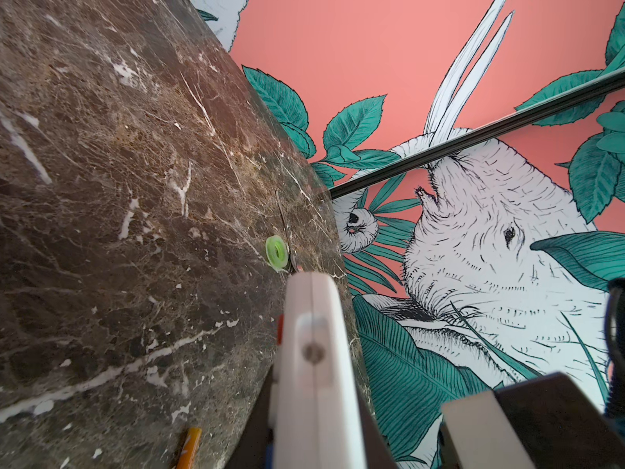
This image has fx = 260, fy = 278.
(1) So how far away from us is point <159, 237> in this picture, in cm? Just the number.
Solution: 24.0
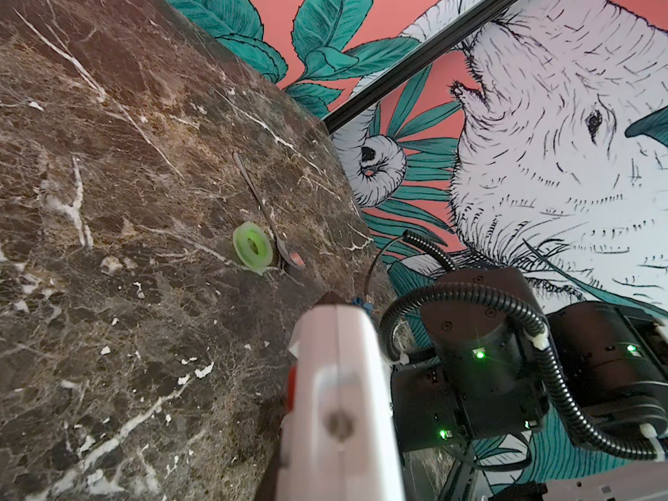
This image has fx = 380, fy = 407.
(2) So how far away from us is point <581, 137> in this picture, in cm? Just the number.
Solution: 73.9
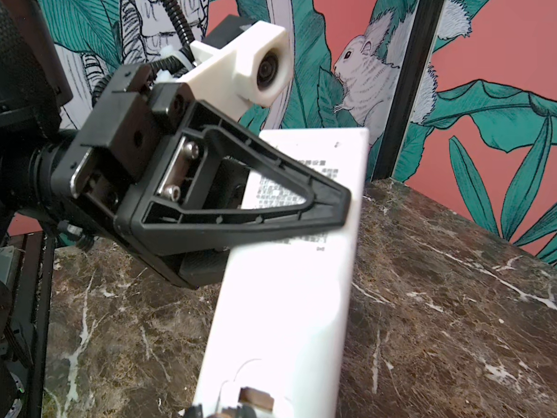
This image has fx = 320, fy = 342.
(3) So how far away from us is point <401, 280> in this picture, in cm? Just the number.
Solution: 49.6
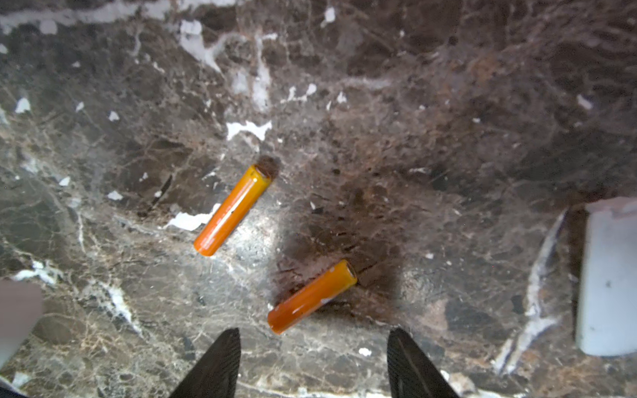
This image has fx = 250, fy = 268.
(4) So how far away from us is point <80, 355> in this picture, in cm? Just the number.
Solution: 13.8
